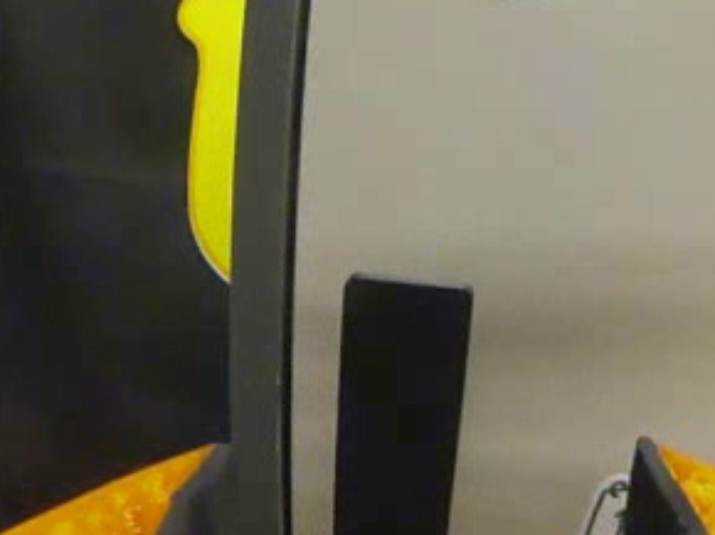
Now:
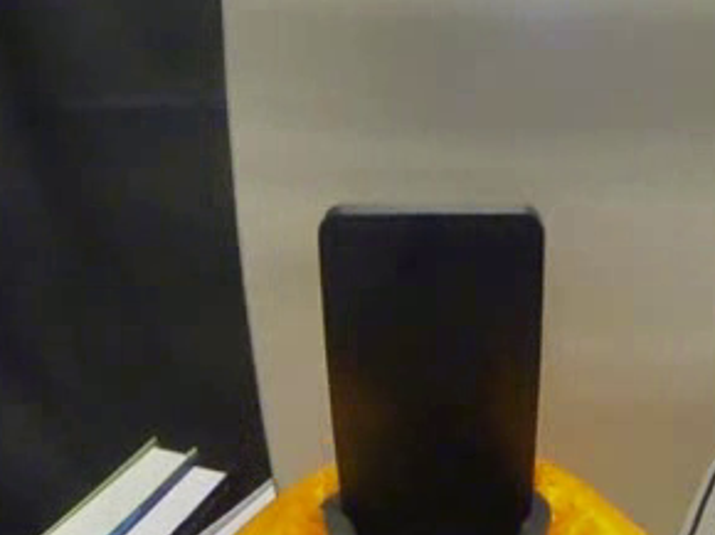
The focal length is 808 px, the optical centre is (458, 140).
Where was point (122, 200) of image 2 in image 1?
[71, 262]
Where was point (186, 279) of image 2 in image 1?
[125, 343]
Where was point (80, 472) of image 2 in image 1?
[2, 515]
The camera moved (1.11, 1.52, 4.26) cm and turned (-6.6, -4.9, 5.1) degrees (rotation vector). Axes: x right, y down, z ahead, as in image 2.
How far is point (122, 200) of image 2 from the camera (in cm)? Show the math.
Same point in image 1: (71, 262)
Lens distortion: too large to triangulate
Depth: about 65.9 cm
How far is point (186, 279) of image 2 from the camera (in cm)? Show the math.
Same point in image 1: (125, 343)
Lens distortion: too large to triangulate
Depth: about 65.7 cm
